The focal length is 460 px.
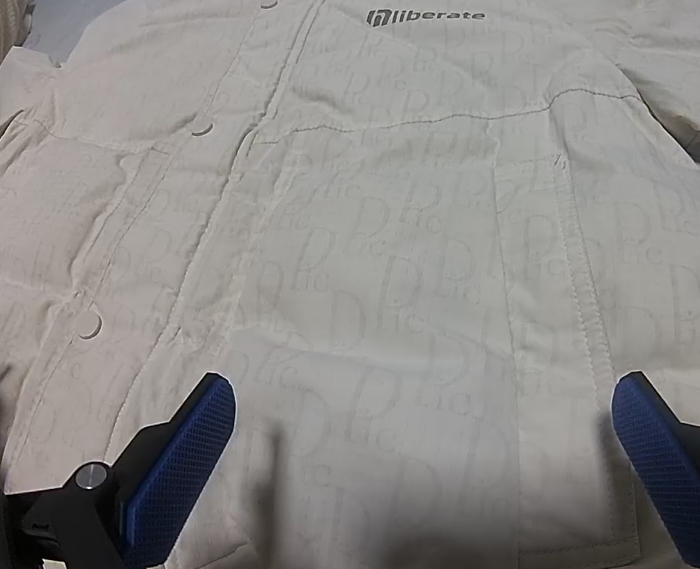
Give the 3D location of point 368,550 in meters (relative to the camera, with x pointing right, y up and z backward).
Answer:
(0.003, -0.081, -0.122)

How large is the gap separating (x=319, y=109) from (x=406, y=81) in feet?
0.177

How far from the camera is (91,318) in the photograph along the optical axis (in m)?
0.210

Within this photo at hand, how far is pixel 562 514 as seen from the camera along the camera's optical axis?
0.111m

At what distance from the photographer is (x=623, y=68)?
0.203 meters

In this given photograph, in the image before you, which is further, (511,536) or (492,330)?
(492,330)

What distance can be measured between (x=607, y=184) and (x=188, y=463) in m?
0.182

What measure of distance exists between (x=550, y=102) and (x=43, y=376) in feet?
0.992

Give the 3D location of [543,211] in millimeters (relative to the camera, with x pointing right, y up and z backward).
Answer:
(78, 29, -173)

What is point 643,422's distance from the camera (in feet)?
0.287

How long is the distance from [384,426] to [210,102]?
25.2 cm

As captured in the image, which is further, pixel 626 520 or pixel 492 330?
pixel 492 330

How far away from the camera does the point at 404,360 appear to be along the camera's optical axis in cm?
15.2

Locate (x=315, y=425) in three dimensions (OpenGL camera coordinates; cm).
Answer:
(-1.2, -4.7, -14.6)

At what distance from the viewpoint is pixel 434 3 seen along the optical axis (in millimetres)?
281

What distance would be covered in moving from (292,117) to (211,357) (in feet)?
0.499

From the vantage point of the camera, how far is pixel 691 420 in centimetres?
10.6

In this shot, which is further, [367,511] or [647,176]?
[647,176]

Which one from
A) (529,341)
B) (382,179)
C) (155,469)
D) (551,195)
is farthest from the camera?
(382,179)

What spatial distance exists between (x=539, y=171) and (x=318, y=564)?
182mm

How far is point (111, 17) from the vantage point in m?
0.404

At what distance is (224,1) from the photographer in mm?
356

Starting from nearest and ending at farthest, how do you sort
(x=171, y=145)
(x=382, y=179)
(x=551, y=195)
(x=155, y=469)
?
(x=155, y=469) < (x=551, y=195) < (x=382, y=179) < (x=171, y=145)
